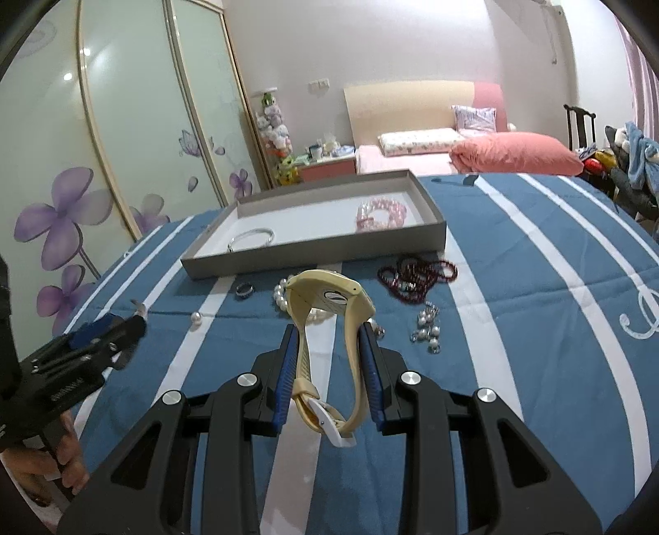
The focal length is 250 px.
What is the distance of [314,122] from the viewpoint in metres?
1.984

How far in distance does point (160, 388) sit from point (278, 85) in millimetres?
2366

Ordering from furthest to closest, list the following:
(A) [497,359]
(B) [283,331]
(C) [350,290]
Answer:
(B) [283,331]
(A) [497,359]
(C) [350,290]

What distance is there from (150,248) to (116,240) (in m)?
0.516

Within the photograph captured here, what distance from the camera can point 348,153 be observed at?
1884 millimetres

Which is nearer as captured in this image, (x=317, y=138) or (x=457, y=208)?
(x=457, y=208)

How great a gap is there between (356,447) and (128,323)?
0.171 metres

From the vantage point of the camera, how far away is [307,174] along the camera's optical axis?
1956 millimetres

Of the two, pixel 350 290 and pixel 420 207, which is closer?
pixel 350 290

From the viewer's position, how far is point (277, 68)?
1.691 meters

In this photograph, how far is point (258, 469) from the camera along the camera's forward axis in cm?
11.7

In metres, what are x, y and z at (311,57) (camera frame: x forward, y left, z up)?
(1.619, 0.152, 1.784)

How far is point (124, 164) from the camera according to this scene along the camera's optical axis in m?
0.783

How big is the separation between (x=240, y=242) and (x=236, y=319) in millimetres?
167

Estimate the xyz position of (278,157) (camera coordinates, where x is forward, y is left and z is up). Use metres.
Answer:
(2.051, 0.448, 0.959)

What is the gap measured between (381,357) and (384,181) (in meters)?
0.374

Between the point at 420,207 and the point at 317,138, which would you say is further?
the point at 317,138

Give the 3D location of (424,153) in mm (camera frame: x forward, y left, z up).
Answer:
(1594, -672, 806)

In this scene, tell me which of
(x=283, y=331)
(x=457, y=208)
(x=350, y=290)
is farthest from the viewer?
(x=457, y=208)

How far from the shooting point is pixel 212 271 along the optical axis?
0.296m

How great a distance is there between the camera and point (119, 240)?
756 millimetres

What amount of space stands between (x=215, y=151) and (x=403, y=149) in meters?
1.301

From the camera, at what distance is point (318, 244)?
0.258 metres
